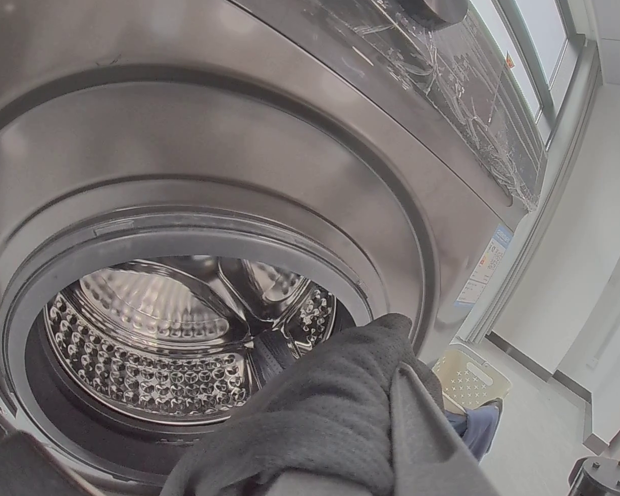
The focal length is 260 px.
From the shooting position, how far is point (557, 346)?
4.620ft

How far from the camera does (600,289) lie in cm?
117.5

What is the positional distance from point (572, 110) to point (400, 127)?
240.5 centimetres

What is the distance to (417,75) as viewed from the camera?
0.127 m

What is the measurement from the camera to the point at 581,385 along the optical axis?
1356 millimetres

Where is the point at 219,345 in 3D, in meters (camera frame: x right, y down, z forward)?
(-0.191, 0.198, 0.531)

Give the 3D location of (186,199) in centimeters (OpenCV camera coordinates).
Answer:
(-6.4, -2.4, 13.2)

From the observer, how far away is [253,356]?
20.42 inches

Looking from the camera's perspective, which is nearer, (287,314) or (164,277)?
(164,277)

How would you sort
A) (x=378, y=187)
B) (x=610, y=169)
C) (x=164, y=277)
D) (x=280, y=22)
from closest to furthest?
(x=280, y=22) → (x=378, y=187) → (x=164, y=277) → (x=610, y=169)

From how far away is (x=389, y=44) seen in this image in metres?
0.114

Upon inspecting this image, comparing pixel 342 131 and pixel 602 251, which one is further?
pixel 602 251

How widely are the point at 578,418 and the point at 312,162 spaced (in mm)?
2445

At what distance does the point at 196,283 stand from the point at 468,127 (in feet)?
1.544

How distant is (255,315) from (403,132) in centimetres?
49.8

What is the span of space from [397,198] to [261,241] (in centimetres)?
9.8

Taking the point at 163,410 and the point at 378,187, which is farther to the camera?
the point at 163,410

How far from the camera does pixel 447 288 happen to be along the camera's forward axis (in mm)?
255

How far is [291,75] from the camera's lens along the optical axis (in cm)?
11.3

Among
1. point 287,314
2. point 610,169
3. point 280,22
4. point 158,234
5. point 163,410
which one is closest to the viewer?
point 280,22

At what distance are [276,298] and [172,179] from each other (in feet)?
1.545

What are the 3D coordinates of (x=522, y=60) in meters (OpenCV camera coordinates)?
(1.365, -1.280, 1.114)

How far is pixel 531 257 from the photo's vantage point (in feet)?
5.326
